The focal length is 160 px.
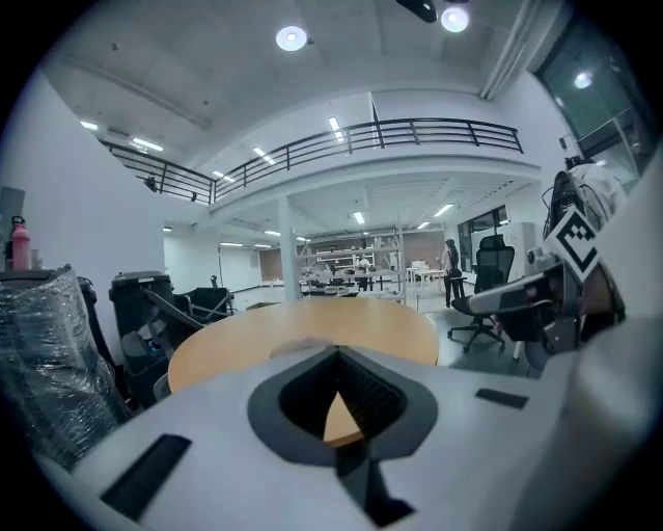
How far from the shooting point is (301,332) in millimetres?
563

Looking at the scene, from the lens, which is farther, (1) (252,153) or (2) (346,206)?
(1) (252,153)

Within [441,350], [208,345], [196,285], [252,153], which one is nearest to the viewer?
[208,345]

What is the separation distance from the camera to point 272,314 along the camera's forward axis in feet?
2.726

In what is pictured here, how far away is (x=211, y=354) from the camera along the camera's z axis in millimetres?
381

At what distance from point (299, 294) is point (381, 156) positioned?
110.20 inches

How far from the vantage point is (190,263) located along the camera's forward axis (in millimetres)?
3799

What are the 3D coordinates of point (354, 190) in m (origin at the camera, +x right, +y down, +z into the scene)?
(0.501, -1.657, 3.265)

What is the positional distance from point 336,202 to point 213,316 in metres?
3.551

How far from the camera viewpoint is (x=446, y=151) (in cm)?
184.8

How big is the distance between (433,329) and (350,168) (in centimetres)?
265.4

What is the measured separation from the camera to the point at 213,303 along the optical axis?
153.7cm

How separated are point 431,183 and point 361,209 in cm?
203.5

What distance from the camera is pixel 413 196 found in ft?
11.708

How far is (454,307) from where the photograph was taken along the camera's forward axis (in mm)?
1386

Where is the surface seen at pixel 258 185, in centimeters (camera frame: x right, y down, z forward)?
(-148.7, -164.1, 286.3)

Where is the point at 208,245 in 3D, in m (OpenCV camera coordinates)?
(-4.050, -0.659, 4.385)

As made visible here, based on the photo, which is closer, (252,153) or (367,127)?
(367,127)

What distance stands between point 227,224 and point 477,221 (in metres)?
7.758

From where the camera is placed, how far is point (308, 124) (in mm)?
4070

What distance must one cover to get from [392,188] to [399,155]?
1.153 metres

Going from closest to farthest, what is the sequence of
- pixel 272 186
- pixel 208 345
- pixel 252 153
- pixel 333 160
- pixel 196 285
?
pixel 208 345, pixel 333 160, pixel 272 186, pixel 196 285, pixel 252 153

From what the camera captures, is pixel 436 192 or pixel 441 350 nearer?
pixel 441 350
